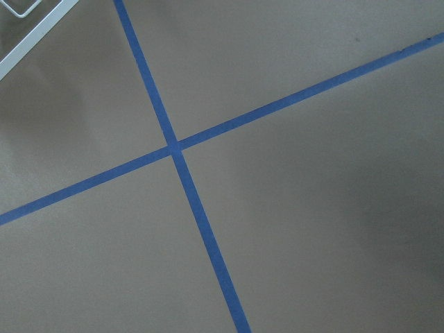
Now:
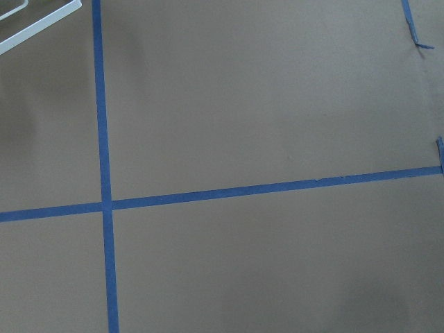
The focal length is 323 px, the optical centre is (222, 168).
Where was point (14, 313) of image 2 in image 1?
[107, 289]
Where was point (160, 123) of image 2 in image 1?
[204, 52]
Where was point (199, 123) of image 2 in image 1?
[244, 39]
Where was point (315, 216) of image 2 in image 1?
[414, 88]
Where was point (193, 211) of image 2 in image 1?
[269, 125]
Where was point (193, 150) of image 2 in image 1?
[247, 66]
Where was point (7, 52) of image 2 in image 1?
[39, 42]
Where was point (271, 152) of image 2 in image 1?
[334, 41]
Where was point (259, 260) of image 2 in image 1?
[368, 153]
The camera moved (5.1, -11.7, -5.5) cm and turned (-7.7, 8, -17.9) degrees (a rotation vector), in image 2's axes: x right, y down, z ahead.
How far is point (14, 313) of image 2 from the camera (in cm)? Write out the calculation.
Match in image 1: (107, 289)
Lens distortion: small
Corrected for the turn = (107, 289) rotated by (7.7, -8, 17.9) degrees = (32, 200)
Shift in y = 200 − 313 = -113 px
Pixels from centre = 200 − 168 = 32 px
Depth = (focal length × move down − pixels from centre × move ahead) / shift = (323 × (-11.7) − 32 × (-5.5)) / (-113) = (-3779.1 − (-176)) / (-113) = -3603.1 / (-113) = 31.9 cm
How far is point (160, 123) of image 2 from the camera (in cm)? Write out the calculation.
Match in image 1: (204, 52)
Lens distortion: small
Corrected for the turn = (204, 52) rotated by (7.7, -8, 17.9) degrees = (203, -8)
Shift in y = -8 − 123 = -131 px
Pixels from centre = -8 − 168 = -176 px
Depth = (focal length × move down − pixels from centre × move ahead) / shift = (323 × (-11.7) − (-176) × (-5.5)) / (-131) = (-3779.1 − 968) / (-131) = -4747.1 / (-131) = 36.2 cm
